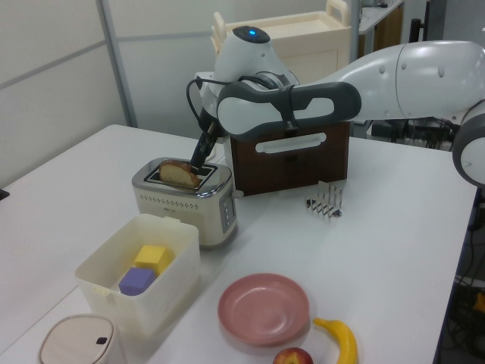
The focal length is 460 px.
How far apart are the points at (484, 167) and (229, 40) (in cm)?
47.2
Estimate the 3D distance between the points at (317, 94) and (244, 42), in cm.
19.5
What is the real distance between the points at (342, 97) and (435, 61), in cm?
13.3
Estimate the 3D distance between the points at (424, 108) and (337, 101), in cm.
12.2
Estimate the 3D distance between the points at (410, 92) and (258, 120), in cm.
24.0
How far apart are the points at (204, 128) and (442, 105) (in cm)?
48.0
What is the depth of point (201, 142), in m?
0.981
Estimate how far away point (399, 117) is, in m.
0.700
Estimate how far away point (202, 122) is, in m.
0.960
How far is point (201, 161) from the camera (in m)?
0.986
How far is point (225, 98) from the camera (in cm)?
77.5
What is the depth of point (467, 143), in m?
0.589
